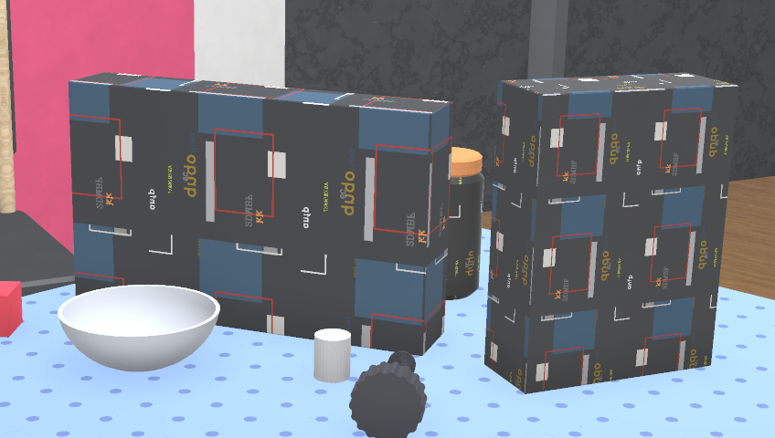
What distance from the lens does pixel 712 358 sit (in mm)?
1005

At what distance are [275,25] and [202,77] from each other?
28.4cm

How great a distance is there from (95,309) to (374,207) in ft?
0.737

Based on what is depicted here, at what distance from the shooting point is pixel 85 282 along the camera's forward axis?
3.524 feet

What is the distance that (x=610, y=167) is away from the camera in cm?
90.6

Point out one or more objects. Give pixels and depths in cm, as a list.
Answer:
- cap (332,355): 92.9 cm
- bolt (388,398): 83.4 cm

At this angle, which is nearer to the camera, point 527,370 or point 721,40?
point 527,370

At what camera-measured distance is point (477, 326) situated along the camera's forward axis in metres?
1.060

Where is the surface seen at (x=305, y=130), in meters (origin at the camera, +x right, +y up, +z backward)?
(-0.061, 0.066, -0.978)

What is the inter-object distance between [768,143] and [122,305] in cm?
402.0

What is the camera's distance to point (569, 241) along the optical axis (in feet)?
2.977

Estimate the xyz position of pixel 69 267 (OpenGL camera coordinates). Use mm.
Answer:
(-462, -71, -1918)

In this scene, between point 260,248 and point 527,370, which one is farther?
point 260,248

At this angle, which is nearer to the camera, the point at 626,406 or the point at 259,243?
the point at 626,406

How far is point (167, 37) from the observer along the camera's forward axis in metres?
2.921

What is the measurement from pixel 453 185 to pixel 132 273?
0.887 feet

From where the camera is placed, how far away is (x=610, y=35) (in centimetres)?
422.1

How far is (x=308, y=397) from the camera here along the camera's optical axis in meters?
0.909
